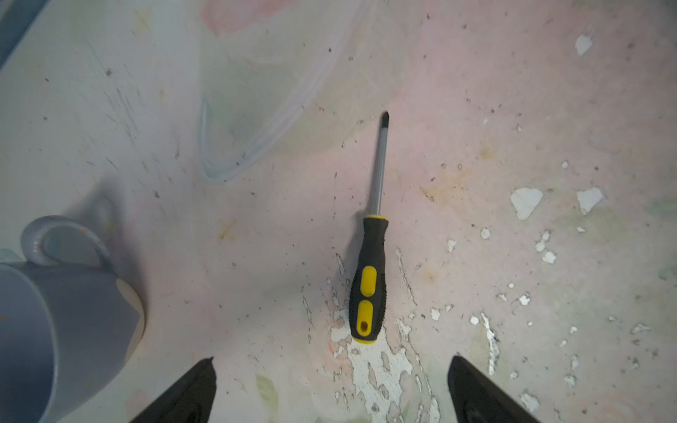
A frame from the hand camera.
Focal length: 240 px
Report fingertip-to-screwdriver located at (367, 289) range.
About 2.8 inches from the screwdriver located at (367, 289).
